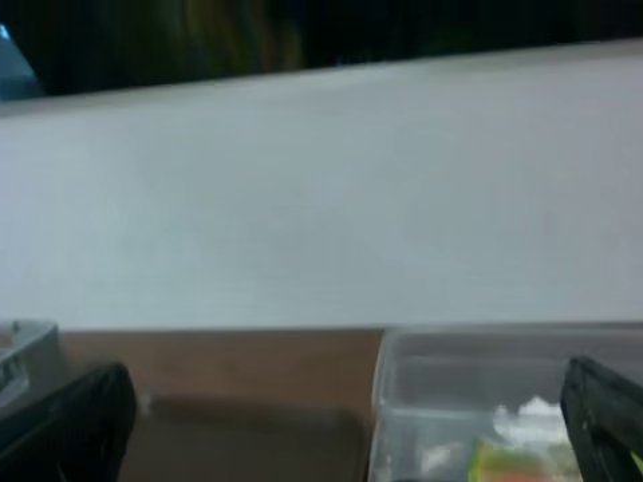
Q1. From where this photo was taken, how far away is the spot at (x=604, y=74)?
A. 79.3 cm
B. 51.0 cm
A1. B

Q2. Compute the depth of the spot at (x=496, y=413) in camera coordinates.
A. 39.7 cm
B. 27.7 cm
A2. A

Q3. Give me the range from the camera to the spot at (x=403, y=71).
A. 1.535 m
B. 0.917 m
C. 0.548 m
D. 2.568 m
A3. C

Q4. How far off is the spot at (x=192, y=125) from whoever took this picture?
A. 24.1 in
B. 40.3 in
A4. A

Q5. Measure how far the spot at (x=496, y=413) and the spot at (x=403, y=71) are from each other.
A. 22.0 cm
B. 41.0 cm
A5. B

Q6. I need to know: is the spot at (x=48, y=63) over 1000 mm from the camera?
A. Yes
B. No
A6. B

